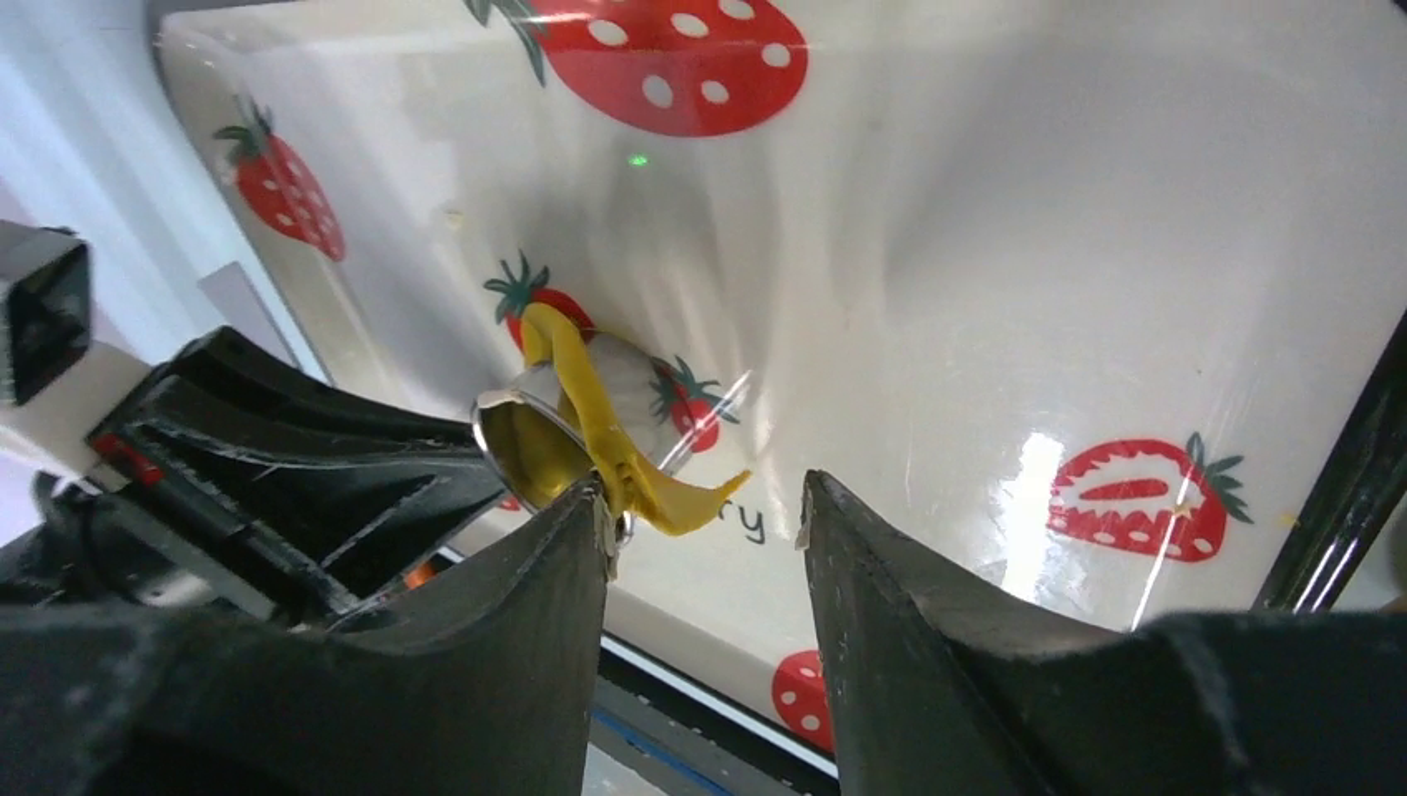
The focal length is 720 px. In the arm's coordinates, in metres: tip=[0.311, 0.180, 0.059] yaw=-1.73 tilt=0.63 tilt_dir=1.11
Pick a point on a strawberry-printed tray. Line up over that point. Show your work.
Strawberry-printed tray: at (999, 232)
Spot straight below the gripper: (807, 378)
Gap right in the image ~ 0.035 m
Gap up in the image ~ 0.050 m
Image right, in the arm's axes = (cos(yaw), sin(yaw)) = (cos(-1.73), sin(-1.73)) = (-0.159, -0.987)
Image up, in the arm's axes = (-sin(yaw), cos(yaw)) = (0.987, -0.159)
Move = gap right * image right + gap up * image up = 0.035 * (-0.159, -0.987) + 0.050 * (0.987, -0.159) = (0.044, -0.042) m
New position = tip + move = (0.311, 0.180) + (0.044, -0.042) = (0.355, 0.138) m
Length of the move = sqrt(0.044**2 + (-0.042)**2) = 0.061 m
Lined up before the move (within 0.02 m)? 0.061 >= 0.02, so no
